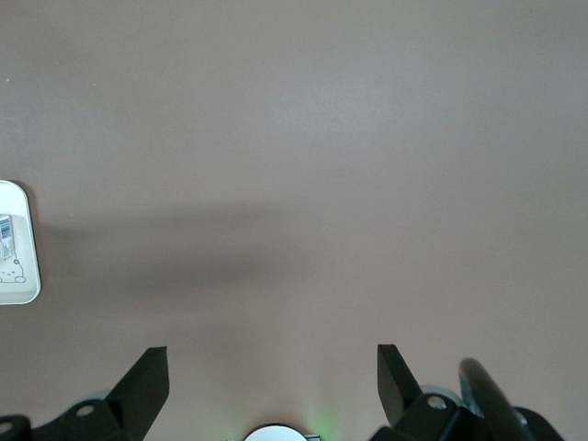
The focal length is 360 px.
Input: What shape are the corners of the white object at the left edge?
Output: The corners are rounded.
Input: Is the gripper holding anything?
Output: No, there is nothing between its fingers.
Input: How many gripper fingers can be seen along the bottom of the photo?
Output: Two.
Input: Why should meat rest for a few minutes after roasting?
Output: Resting helps the meat keep its juices when it is cut.
Input: What distance is the tray at pixel (16, 248) from the camera at (centimeters)?
Output: 61.6 cm
Input: Which one is closer to the lens, point (405, 392) or point (414, 349), in this image?
Output: point (405, 392)
